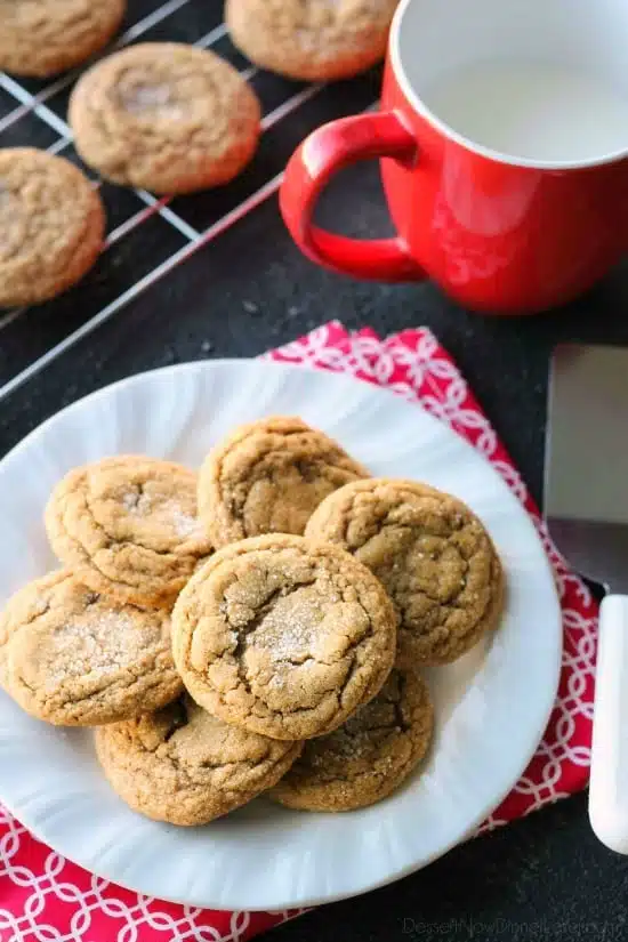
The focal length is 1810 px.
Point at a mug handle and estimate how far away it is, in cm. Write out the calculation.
Pixel: (319, 175)
Endpoints: (341, 118), (353, 275)
Span in the image = √((353 − 341)² + (275 − 118)²) = 157 px
Physical span ≈ 6.0 cm
Distance = focal length × physical span / span in the image = 1810 × 6.0 / 157 = 69.2 cm
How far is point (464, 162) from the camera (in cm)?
66.7
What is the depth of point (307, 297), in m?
0.795
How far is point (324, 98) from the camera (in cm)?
83.7
